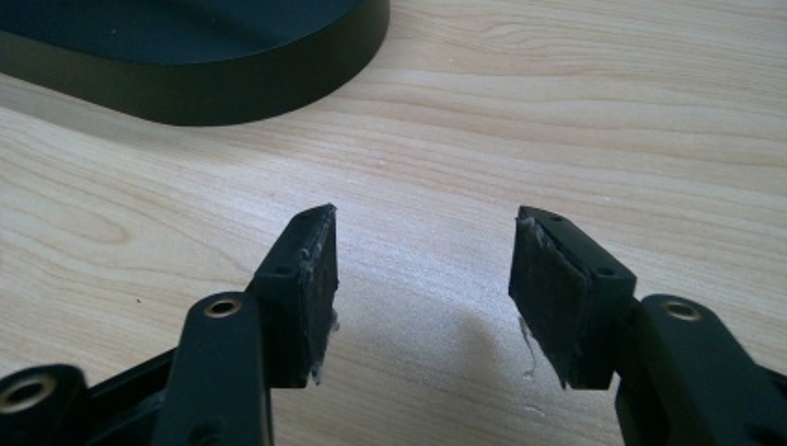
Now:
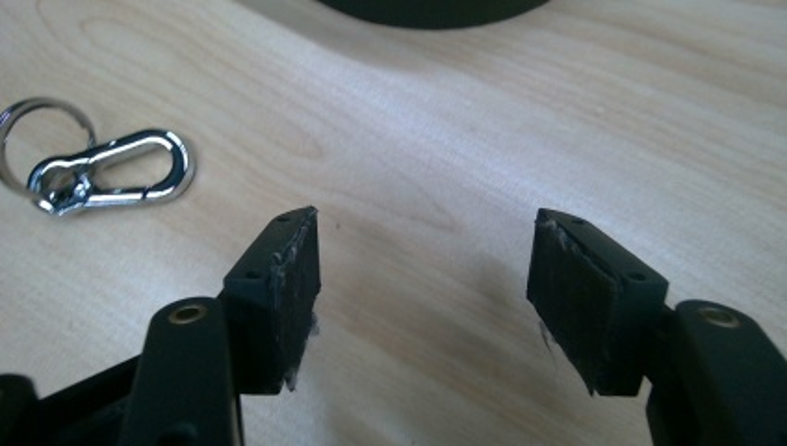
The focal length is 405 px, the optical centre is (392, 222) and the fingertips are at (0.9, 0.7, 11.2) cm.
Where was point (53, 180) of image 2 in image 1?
out of view
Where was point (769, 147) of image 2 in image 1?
[522, 171]
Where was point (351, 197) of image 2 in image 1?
[154, 272]
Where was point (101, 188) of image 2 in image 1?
out of view
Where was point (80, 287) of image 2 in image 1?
out of view
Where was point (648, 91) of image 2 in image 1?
[421, 143]
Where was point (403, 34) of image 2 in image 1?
[210, 130]
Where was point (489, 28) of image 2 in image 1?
[284, 116]
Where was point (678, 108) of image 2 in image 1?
[446, 152]
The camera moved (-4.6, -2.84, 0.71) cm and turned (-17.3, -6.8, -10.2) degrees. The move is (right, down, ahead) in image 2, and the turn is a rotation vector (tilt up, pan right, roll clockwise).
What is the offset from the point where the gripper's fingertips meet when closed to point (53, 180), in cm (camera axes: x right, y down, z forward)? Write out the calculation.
Match in image 1: out of view, so can't triangulate
Depth by eye ≈ 12.4 cm
Right of the camera = (x - centre x) × depth / focal length = (53 - 392) × 12.4 / 405 = -10.4 cm
Down from the camera = (y - centre y) × depth / focal length = (180 - 222) × 12.4 / 405 = -1.3 cm
Offset = (right, down, depth) - fingertips = (-10.4, -1.3, 12.4) - (0.9, 0.7, 11.2) = (-11.3, -2.0, 1.2) cm
Between the fingers? no
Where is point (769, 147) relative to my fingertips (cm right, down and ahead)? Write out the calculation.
Match in image 1: (522, 171)
Lens distortion: small
With the camera's turn undone = (522, 171) rotated by (17.3, 6.8, 10.2) degrees = (611, 65)
Shift in x = 611 - 769 = -158 px
Pixels from centre = 611 - 392 = 219 px
Depth = (focal length × move right - pixels from centre × move ahead) / shift = (405 × (-4.6) - 219 × 0.71) / (-158) = (-1863 - 155.49) / (-158) = -2018.49 / (-158) = 12.8 cm
Right of the camera = (x - centre x) × depth / focal length = (769 - 392) × 12.8 / 405 = 11.9 cm
Down from the camera = (y - centre y) × depth / focal length = (147 - 222) × 12.8 / 405 = -2.4 cm
Offset = (right, down, depth) - fingertips = (11.9, -2.4, 12.8) - (0.9, 0.7, 11.2) = (11.0, -3.1, 1.6) cm
Between the fingers? no
